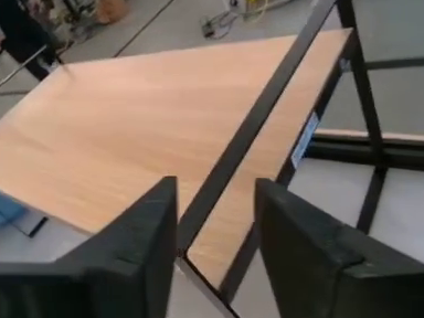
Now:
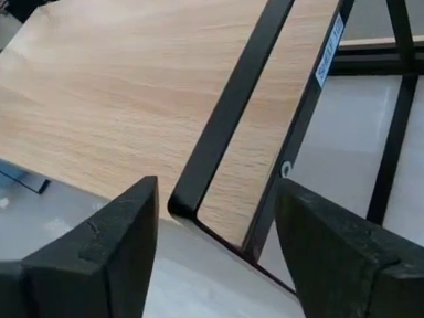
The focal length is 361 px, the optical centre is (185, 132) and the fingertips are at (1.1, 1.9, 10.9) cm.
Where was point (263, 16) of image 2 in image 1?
[254, 107]
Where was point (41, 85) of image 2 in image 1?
[56, 135]
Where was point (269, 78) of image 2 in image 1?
[255, 156]
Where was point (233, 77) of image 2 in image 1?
[226, 151]
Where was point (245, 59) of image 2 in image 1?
[237, 138]
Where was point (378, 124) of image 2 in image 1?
[352, 205]
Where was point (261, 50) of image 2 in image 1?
[250, 131]
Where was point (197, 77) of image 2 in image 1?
[197, 147]
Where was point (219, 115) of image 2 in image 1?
[214, 176]
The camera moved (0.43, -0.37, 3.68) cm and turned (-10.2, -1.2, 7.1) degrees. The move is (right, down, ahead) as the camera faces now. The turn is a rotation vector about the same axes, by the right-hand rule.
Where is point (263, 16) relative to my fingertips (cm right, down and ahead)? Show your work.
Match in image 1: (254, 107)
Lens distortion: small
With the camera's turn undone = (254, 107) rotated by (10.2, 1.2, -7.1) degrees = (256, 32)
Disparity in y = 32 - 16 = 16 px
Pixels from centre = 32 - 132 = -100 px
Depth = (focal length × move down - pixels from centre × move ahead) / disparity = (361 × (-0.37) - (-100) × 3.68) / 16 = (-133.57 - (-368)) / 16 = 234.43 / 16 = 14.7 cm
Right of the camera = (x - centre x) × depth / focal length = (263 - 185) × 14.7 / 361 = 3.2 cm
Down from the camera = (y - centre y) × depth / focal length = (16 - 132) × 14.7 / 361 = -4.7 cm
Offset = (right, down, depth) - fingertips = (3.2, -4.7, 14.7) - (1.1, 1.9, 10.9) = (2.1, -6.6, 3.8) cm
Is that point where the fingertips would close? no
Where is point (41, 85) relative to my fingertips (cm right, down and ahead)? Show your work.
Match in image 1: (56, 135)
Lens distortion: small
With the camera's turn undone = (56, 135) rotated by (10.2, 1.2, -7.1) degrees = (61, 86)
Disparity in x = 61 - 41 = 20 px
Pixels from centre = 61 - 185 = -124 px
Depth = (focal length × move right - pixels from centre × move ahead) / disparity = (361 × 0.43 - (-124) × 3.68) / 20 = (155.23 - (-456.32)) / 20 = 611.55 / 20 = 30.6 cm
Right of the camera = (x - centre x) × depth / focal length = (41 - 185) × 30.6 / 361 = -12.2 cm
Down from the camera = (y - centre y) × depth / focal length = (85 - 132) × 30.6 / 361 = -4.0 cm
Offset = (right, down, depth) - fingertips = (-12.2, -4.0, 30.6) - (1.1, 1.9, 10.9) = (-13.3, -5.9, 19.7) cm
Is that point where the fingertips would close? no
